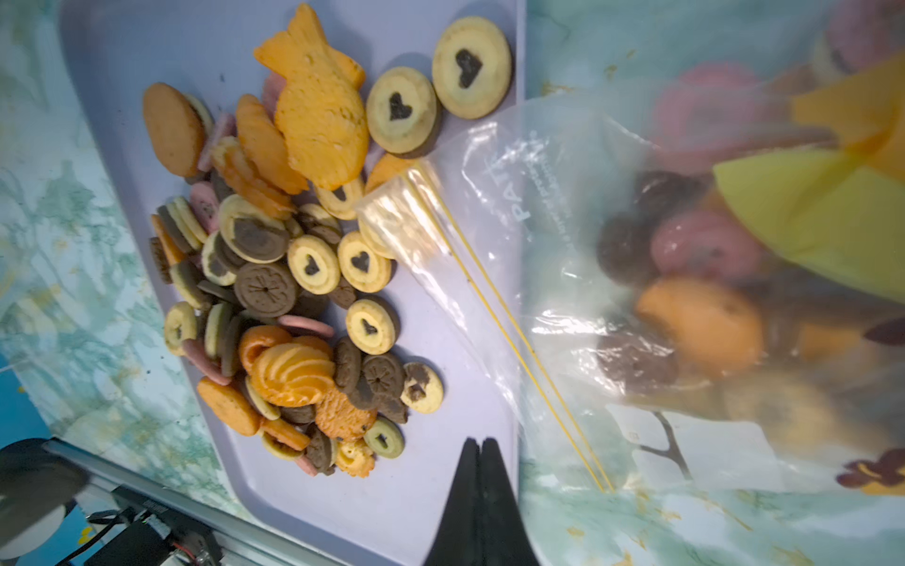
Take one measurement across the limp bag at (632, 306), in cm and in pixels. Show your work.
Physical size ≈ 17.0 cm
Opposite edges: (632, 80), (632, 488)
Size in the image = 488 - 80 = 408 px
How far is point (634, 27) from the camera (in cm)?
10.5
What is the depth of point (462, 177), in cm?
13.4
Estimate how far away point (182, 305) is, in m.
0.185
